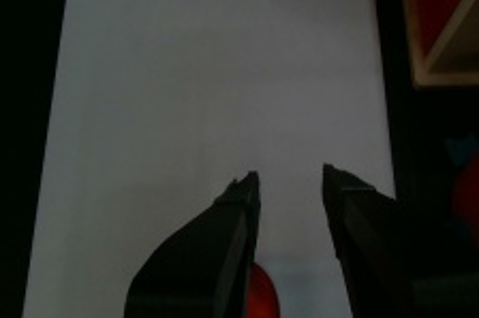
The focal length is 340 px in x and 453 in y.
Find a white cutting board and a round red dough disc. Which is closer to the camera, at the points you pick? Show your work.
White cutting board: pixel (214, 86), depth ~ 24.8 cm
Round red dough disc: pixel (253, 316), depth ~ 18.4 cm
Depths: 18.4 < 24.8
Closer to the camera: round red dough disc
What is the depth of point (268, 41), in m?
0.256
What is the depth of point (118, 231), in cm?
22.7
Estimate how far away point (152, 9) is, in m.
0.262
